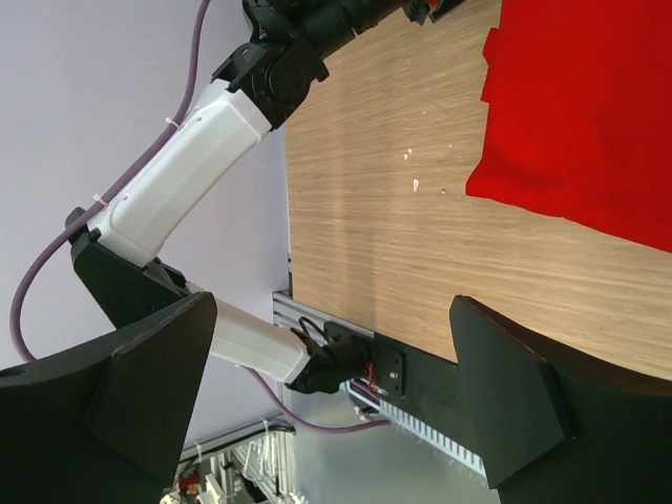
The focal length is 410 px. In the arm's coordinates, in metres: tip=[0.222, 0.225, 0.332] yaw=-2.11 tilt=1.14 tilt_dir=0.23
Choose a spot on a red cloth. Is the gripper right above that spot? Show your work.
Red cloth: at (578, 91)
Where the gripper would land: (652, 244)
Error right in the picture ≈ -0.066 m
Error up in the picture ≈ 0.122 m
Picture right, in the arm's axes = (cos(yaw), sin(yaw)) = (cos(-2.11), sin(-2.11)) = (-0.513, -0.858)
Picture up, in the arm's axes = (-sin(yaw), cos(yaw)) = (0.858, -0.513)
Move = error right × picture right + error up × picture up = -0.066 × (-0.513, -0.858) + 0.122 × (0.858, -0.513) = (0.139, -0.006) m
New position = tip + move = (0.222, 0.225) + (0.139, -0.006) = (0.361, 0.219) m
Length of the move = √(0.139² + (-0.006)²) = 0.139 m
Lined up (within 0.02 m)? 0.139 ≥ 0.02, so no
